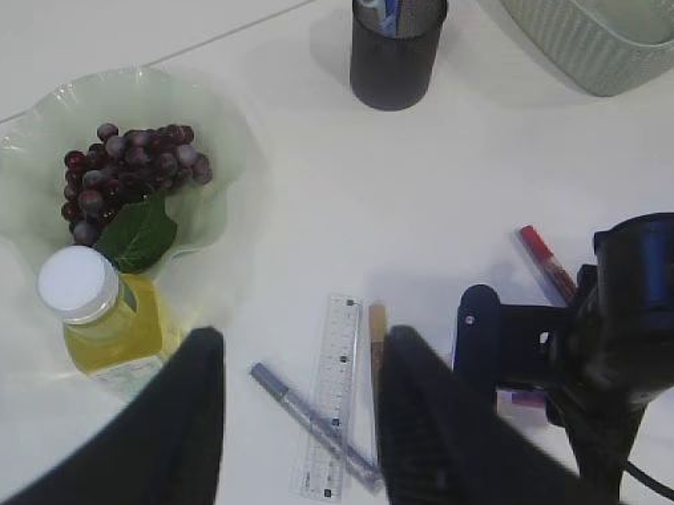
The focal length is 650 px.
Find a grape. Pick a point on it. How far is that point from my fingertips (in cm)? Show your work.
Where the fingertips would meet: pixel (302, 372), depth ≈ 12.0 cm
Grape: pixel (130, 169), depth ≈ 54.0 cm
Ahead = object depth − fingertip depth = 54.0 − 12.0 = 42.0 cm
Right of the fingertips ≈ -13.4 cm
Down from the fingertips ≈ -5.7 cm
Straight-line distance = √(ahead² + right² + down²) = √(42.0² + (-13.4)² + (-5.7)²) = 44.5 cm
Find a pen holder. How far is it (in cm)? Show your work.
Position in the image: (398, 40)
Edge pixels: (352, 38), (437, 42)
Apparent span = √((437 − 352)² + (42 − 38)²) = 85 px
Actual span ≈ 7.4 cm
Distance = focal length × actual span / apparent span = 650 × 7.4 / 85 = 56.6 cm
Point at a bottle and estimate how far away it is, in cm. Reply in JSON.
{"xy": [104, 322], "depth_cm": 37.5}
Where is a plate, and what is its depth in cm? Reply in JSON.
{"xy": [29, 157], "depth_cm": 59.3}
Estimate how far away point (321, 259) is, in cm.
57.2
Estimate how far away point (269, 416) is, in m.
0.513
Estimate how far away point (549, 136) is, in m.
0.615
